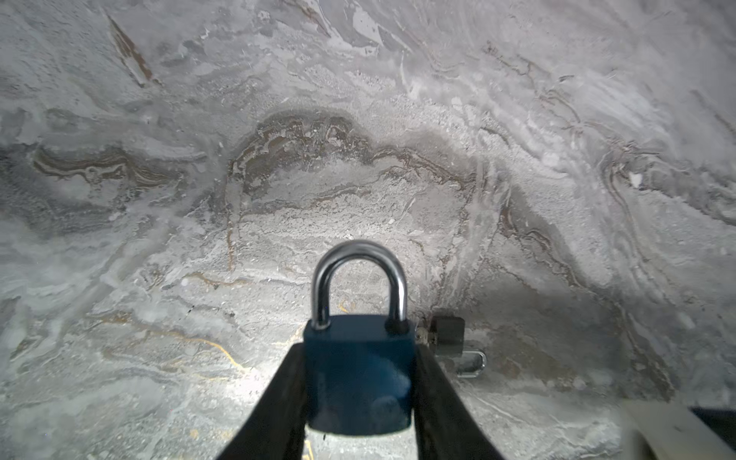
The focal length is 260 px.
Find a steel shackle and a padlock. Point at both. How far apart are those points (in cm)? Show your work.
Steel shackle: pixel (358, 248), depth: about 8.8 cm
Padlock: pixel (358, 349), depth: about 8.2 cm
Gap in the image plane: about 2.9 cm
Depth gap = 8.8 - 8.2 = 0.6 cm
Straight-line distance = sqrt(gap in the image plane^2 + depth gap^2) = sqrt(2.9^2 + 0.6^2) = 3.0 cm
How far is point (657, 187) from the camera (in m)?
0.319
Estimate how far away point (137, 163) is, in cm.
18.6
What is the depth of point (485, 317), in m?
0.250
